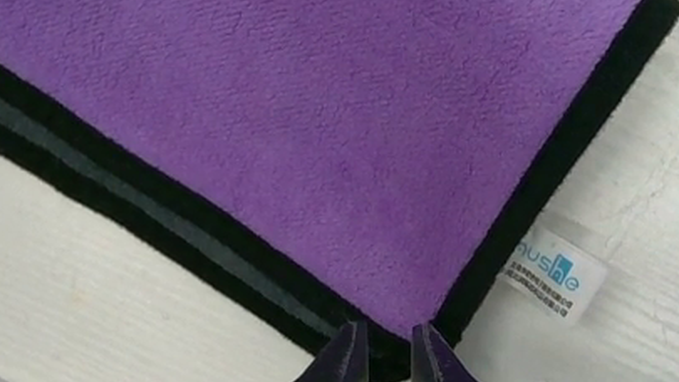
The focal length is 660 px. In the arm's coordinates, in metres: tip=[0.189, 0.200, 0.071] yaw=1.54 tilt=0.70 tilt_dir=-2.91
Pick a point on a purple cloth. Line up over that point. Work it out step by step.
Purple cloth: pixel (344, 41)
Going straight down, the gripper lands at: (427, 284)
Offset right in the picture ~ -0.024 m
Offset up in the picture ~ 0.071 m
Picture right, in the arm's axes = (cos(yaw), sin(yaw)) = (cos(1.54), sin(1.54)) = (0.031, 1.000)
Picture up, in the arm's axes = (-sin(yaw), cos(yaw)) = (-1.000, 0.031)
Move = offset right * picture right + offset up * picture up = -0.024 * (0.031, 1.000) + 0.071 * (-1.000, 0.031) = (-0.072, -0.022) m
New position = tip + move = (0.189, 0.200) + (-0.072, -0.022) = (0.117, 0.178) m
Distance to move = sqrt((-0.072)**2 + (-0.022)**2) = 0.075 m
Lined up before the move (within 0.02 m)? 0.075 >= 0.02, so no
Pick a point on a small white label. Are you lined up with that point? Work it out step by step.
Small white label: pixel (545, 268)
Going straight down, the gripper lands at: (427, 284)
Offset right in the picture ~ 0.036 m
Offset up in the picture ~ 0.005 m
Picture right, in the arm's axes = (cos(yaw), sin(yaw)) = (cos(1.54), sin(1.54)) = (0.031, 1.000)
Picture up, in the arm's axes = (-sin(yaw), cos(yaw)) = (-1.000, 0.031)
Move = offset right * picture right + offset up * picture up = 0.036 * (0.031, 1.000) + 0.005 * (-1.000, 0.031) = (-0.004, 0.036) m
New position = tip + move = (0.189, 0.200) + (-0.004, 0.036) = (0.185, 0.236) m
Distance to move = sqrt((-0.004)**2 + 0.036**2) = 0.036 m
Lined up (within 0.02 m)? 0.036 >= 0.02, so no
